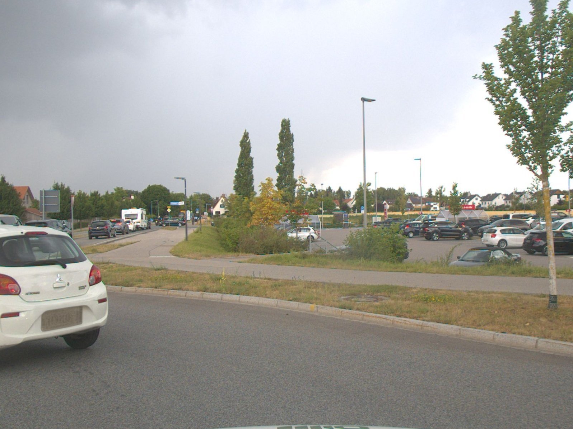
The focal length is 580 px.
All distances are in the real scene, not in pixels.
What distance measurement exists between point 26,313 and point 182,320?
3.87 meters

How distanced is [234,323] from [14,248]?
3800mm

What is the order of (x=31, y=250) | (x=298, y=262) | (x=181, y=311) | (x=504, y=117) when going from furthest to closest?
(x=298, y=262) → (x=181, y=311) → (x=504, y=117) → (x=31, y=250)

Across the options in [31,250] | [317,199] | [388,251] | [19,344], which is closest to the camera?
[19,344]

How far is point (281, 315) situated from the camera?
379 inches

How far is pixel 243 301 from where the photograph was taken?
449 inches

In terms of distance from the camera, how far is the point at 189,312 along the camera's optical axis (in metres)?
10.3

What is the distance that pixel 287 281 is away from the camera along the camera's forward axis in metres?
13.9

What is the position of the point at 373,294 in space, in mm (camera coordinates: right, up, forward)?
(1756, -1537, 11626)

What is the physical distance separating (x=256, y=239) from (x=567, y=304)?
18.4 m

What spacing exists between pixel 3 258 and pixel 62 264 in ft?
1.85

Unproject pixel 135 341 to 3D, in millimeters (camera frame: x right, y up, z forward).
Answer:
(-1985, -1590, 7647)

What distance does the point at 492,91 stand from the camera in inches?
375

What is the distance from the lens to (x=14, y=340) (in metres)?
5.63

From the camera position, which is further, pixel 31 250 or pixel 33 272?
pixel 31 250

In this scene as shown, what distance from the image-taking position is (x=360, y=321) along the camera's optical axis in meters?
8.96

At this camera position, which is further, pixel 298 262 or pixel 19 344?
pixel 298 262

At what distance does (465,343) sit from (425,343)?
1.65ft

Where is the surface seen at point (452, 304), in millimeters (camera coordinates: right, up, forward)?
(2868, -1478, 9965)

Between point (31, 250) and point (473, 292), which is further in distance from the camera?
point (473, 292)

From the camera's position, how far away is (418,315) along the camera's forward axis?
879cm

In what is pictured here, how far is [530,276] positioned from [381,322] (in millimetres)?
6452

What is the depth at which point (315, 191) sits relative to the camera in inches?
1157
